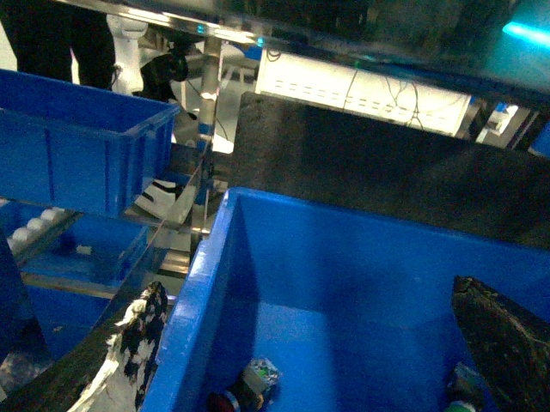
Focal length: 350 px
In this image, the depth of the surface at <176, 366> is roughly 21 centimeters.
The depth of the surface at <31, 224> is 57 centimeters.
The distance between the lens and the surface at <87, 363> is 7 centimeters.
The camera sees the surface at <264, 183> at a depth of 42 centimeters.
